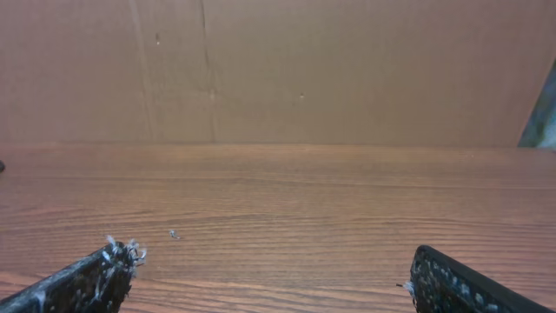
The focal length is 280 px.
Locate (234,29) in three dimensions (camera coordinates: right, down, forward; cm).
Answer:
(-7.9, -24.4, 54.5)

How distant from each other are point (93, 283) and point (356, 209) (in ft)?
1.265

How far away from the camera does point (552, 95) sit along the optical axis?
558 mm

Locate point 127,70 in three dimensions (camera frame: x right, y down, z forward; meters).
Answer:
(-0.314, -0.178, 0.594)

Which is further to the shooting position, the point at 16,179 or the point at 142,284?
the point at 16,179

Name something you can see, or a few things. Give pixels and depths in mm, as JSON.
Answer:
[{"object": "brown cardboard wall", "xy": [278, 70], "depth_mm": 574}]

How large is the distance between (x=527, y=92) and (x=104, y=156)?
2.875 feet

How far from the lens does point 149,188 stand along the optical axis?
1.561 ft

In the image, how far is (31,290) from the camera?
0.061 metres

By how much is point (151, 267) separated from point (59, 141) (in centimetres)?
54.1

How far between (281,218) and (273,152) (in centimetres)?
22.1

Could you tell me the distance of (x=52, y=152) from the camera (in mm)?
616

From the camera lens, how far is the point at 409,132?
61.0 cm

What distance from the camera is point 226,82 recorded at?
590 millimetres

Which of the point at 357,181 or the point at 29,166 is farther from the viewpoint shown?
the point at 29,166

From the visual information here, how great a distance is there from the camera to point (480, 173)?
19.77 inches

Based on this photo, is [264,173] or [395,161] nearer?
[264,173]

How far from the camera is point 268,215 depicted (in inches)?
16.02
